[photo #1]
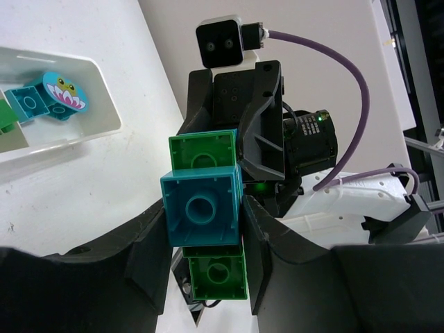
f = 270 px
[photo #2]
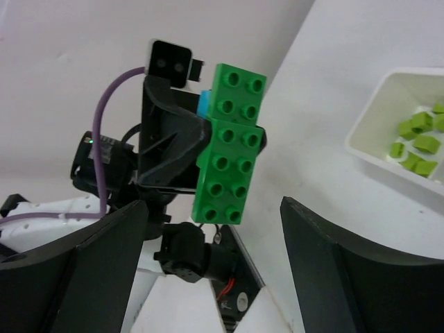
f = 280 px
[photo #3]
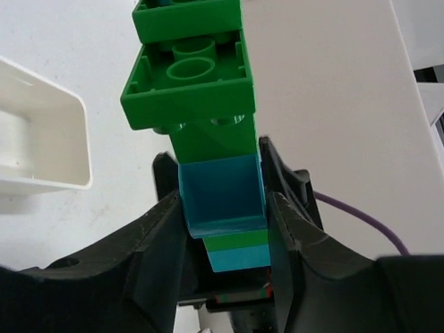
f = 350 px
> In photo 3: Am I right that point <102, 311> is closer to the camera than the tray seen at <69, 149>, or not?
Yes.
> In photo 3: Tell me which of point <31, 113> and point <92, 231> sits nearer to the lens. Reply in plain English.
Between point <31, 113> and point <92, 231>, the one more in the foreground is point <31, 113>.
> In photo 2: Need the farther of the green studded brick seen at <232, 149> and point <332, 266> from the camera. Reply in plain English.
Checking the green studded brick seen at <232, 149> against point <332, 266>, the farther from the camera turns out to be the green studded brick seen at <232, 149>.
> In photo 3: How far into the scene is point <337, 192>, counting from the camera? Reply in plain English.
Point <337, 192> appears at a camera distance of 714mm.
